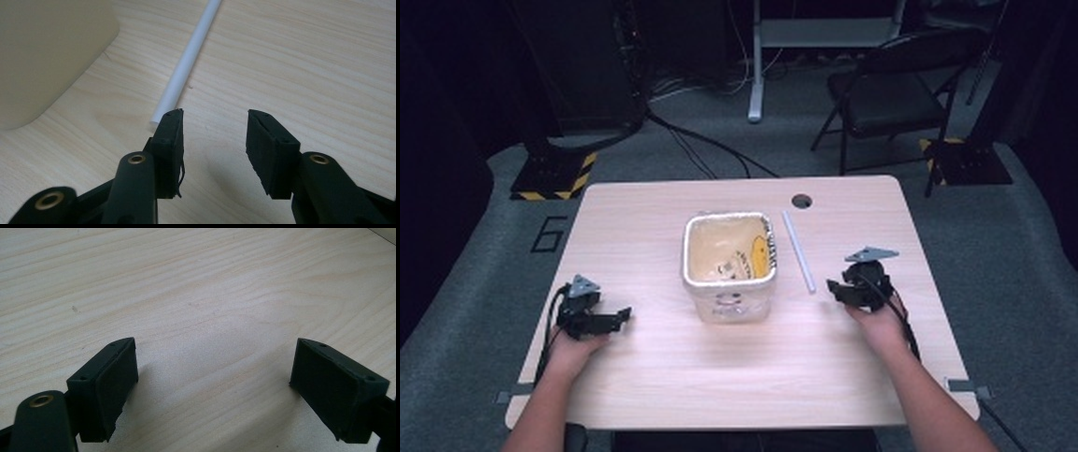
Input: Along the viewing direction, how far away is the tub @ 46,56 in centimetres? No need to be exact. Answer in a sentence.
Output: The distance between the lens and the tub @ 46,56 is 14 cm.
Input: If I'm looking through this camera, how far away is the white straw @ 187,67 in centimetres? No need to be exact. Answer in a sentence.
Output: The estimated depth of the white straw @ 187,67 from the camera is 17 cm.
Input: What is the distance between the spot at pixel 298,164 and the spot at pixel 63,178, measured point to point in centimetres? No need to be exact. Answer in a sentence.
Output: The spot at pixel 298,164 and the spot at pixel 63,178 are 14 cm apart.
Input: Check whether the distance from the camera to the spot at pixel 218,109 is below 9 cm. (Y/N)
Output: N
